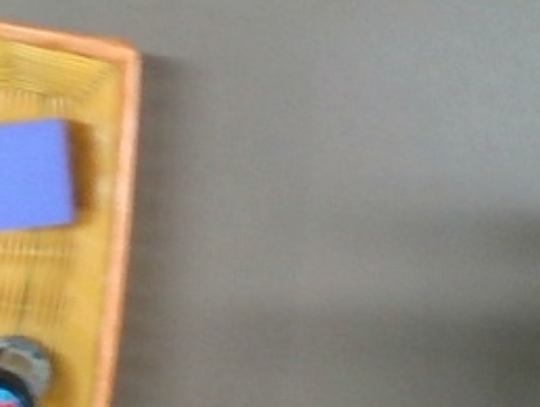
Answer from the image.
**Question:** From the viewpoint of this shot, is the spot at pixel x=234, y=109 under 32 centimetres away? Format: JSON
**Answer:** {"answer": false}

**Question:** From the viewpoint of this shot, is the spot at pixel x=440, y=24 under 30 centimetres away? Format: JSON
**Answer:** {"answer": false}

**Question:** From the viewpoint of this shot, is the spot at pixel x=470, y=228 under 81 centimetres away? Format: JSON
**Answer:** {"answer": true}

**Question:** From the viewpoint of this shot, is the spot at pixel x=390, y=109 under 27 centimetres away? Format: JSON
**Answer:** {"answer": false}

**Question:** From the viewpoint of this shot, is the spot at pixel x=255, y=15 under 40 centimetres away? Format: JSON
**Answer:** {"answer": false}

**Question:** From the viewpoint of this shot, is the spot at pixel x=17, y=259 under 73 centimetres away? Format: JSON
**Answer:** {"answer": true}

